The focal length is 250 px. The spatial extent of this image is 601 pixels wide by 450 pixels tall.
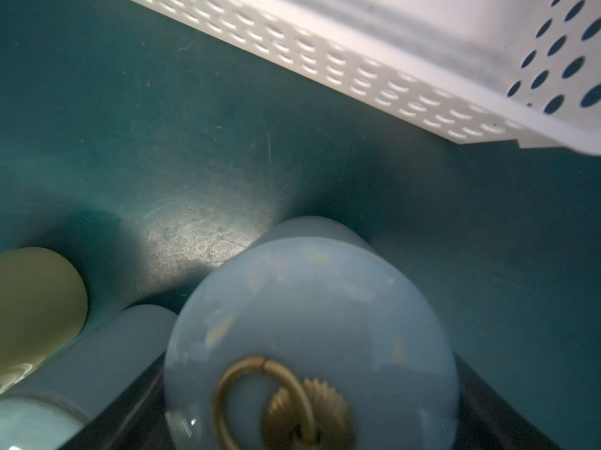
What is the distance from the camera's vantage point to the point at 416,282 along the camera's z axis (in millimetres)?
182

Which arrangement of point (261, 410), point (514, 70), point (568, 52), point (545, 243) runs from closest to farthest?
point (261, 410), point (568, 52), point (514, 70), point (545, 243)

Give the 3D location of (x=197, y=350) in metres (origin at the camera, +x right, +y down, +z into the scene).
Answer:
(-0.028, 0.032, 0.070)

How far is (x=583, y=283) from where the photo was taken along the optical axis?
0.581 ft

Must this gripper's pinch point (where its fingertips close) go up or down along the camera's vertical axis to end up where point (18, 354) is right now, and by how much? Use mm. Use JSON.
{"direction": "down", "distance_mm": 25}

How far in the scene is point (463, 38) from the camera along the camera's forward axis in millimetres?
155

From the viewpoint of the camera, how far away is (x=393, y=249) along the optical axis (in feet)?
0.588

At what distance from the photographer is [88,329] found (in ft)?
0.658

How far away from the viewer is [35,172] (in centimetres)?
18.2

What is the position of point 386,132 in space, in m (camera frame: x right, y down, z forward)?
(0.057, -0.058, 0.167)

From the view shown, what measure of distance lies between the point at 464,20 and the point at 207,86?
0.168m

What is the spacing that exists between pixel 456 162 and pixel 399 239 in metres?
0.060

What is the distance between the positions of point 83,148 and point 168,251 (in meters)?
0.092

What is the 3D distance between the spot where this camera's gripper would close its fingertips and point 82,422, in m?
0.096

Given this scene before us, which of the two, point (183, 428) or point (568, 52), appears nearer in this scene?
point (183, 428)

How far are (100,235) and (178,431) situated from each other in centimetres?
17.0

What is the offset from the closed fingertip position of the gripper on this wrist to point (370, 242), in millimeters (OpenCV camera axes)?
(51, -36, 82)

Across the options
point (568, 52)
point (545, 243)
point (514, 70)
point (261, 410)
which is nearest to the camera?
point (261, 410)

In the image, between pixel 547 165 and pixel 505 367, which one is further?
pixel 505 367

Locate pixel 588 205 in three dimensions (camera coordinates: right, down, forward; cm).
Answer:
(18.9, -1.2, 16.9)

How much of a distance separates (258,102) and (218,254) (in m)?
0.104

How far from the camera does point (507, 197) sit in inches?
6.70

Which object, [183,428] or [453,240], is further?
[453,240]

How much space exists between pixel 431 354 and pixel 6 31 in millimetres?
304

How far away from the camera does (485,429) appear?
0.063 metres

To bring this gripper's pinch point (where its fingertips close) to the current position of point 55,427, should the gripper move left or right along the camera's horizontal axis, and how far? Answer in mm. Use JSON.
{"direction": "left", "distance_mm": 99}

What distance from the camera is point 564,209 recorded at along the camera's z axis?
170 millimetres
